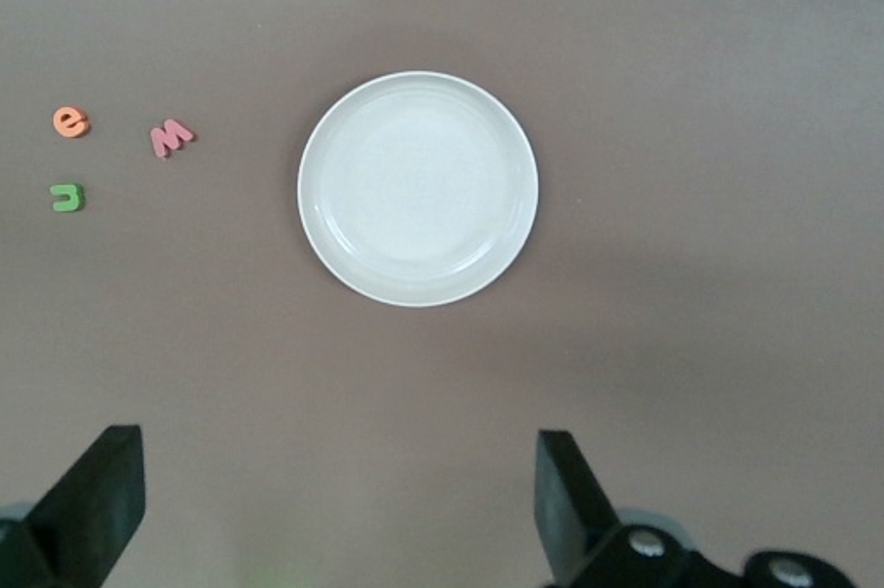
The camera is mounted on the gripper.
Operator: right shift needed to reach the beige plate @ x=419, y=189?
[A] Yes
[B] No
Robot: [A]
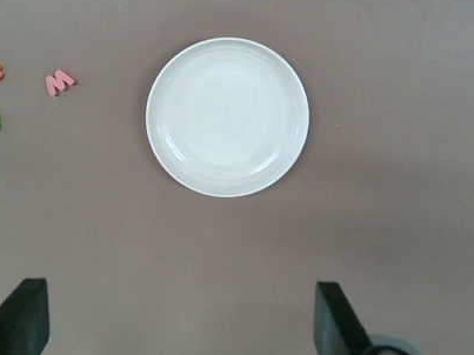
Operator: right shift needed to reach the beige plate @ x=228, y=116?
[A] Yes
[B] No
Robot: [A]
